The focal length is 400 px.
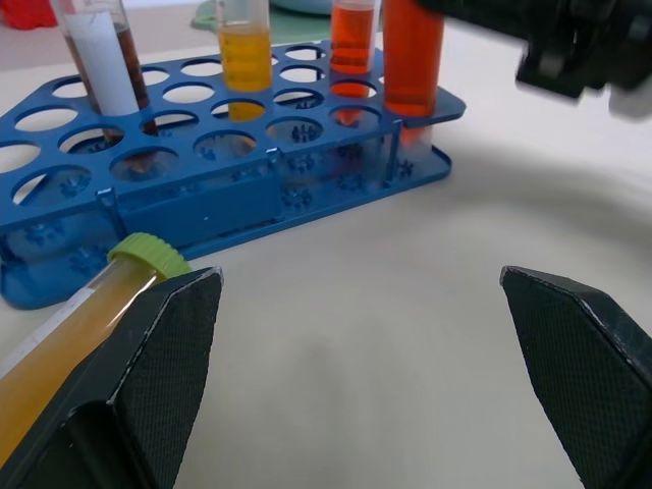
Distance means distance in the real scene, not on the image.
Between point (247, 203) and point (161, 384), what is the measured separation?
13.0cm

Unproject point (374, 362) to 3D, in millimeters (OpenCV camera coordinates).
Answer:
(18, 43, 151)

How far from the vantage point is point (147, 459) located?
61 mm

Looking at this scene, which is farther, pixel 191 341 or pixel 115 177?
pixel 115 177

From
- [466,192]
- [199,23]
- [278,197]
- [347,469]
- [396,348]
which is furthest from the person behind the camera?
[199,23]

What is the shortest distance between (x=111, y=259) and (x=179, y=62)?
15.8 centimetres

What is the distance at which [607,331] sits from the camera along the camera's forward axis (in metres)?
0.07

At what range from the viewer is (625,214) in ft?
0.73

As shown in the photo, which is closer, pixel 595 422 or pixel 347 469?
pixel 595 422

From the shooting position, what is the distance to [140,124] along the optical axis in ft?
0.65

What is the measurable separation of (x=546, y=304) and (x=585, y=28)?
0.12 metres

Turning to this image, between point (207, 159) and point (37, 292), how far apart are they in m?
0.09

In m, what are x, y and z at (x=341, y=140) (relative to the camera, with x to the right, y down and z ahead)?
(0.007, -0.050, 0.192)

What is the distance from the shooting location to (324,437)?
130mm

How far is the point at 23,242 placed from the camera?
7.58 inches

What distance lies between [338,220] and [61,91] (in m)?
0.18

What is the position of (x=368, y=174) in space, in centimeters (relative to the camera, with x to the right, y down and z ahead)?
(2.5, -4.2, 24.0)

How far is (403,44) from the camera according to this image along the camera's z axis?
7.67 inches

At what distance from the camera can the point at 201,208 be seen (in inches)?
7.06

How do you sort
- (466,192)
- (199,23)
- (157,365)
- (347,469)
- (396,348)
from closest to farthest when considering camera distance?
(157,365) < (347,469) < (396,348) < (466,192) < (199,23)

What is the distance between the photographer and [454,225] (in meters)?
0.21

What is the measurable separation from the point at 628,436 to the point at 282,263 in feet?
0.48

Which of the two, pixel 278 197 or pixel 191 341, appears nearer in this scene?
pixel 191 341
